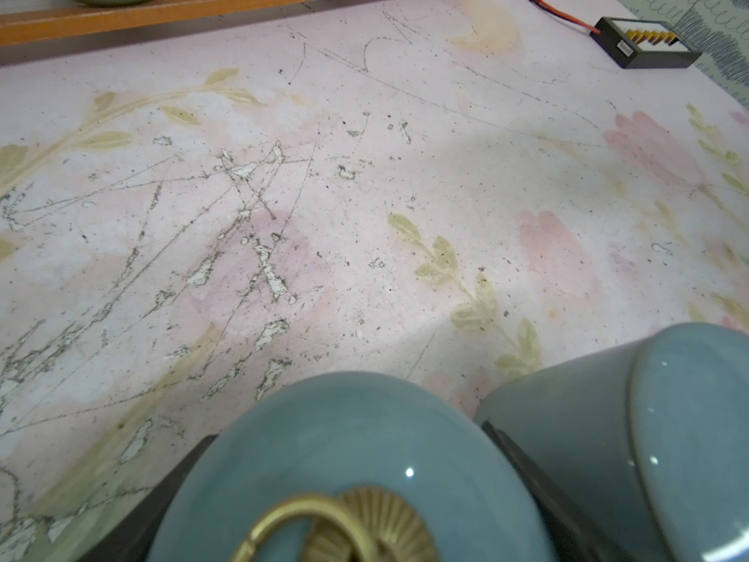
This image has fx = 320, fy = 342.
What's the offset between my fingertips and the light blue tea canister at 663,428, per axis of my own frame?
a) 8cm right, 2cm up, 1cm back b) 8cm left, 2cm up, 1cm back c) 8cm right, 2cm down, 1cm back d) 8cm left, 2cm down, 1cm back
a
